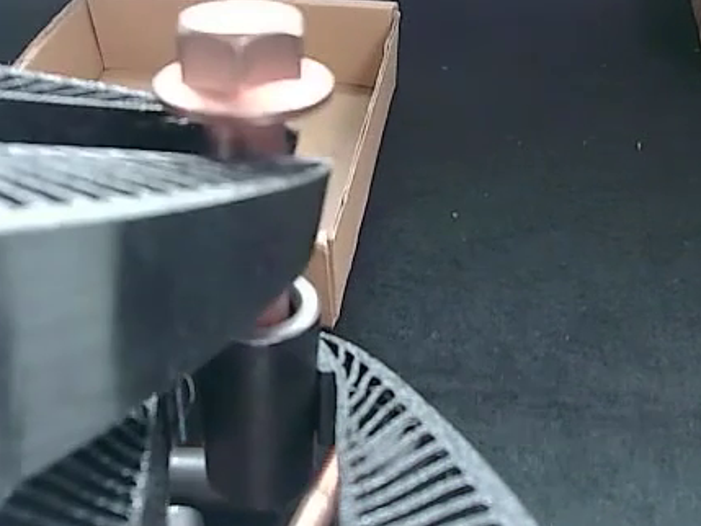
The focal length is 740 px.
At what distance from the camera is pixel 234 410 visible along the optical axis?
0.115 m

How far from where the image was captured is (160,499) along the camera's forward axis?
0.099 meters

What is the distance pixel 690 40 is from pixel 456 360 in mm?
232

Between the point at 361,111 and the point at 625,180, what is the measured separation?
116mm

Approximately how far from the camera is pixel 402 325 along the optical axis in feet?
0.872

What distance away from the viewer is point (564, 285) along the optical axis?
27.6 centimetres

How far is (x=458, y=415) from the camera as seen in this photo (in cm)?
24.2

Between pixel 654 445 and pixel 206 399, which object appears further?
pixel 654 445

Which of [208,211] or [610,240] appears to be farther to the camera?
[610,240]

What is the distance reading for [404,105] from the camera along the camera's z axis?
355 mm

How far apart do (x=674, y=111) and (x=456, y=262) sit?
0.135 meters

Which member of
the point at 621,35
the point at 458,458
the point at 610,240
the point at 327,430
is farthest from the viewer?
the point at 621,35

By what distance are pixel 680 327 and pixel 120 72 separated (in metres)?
0.279

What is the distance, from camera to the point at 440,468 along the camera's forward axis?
0.096 m

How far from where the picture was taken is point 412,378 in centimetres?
25.1

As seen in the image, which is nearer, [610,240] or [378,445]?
[378,445]

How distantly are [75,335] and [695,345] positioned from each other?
0.781 feet

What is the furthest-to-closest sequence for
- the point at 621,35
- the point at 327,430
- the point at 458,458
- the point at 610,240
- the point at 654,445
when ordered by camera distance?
the point at 621,35 → the point at 610,240 → the point at 654,445 → the point at 327,430 → the point at 458,458

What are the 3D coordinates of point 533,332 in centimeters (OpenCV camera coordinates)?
(6.2, 2.3, 26.3)

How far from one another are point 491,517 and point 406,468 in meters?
0.012

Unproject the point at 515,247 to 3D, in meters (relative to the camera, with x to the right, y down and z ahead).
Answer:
(0.062, -0.006, 0.289)

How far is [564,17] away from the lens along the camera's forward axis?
1.323 feet

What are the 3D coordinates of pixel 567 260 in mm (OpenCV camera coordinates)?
(79, -1, 284)
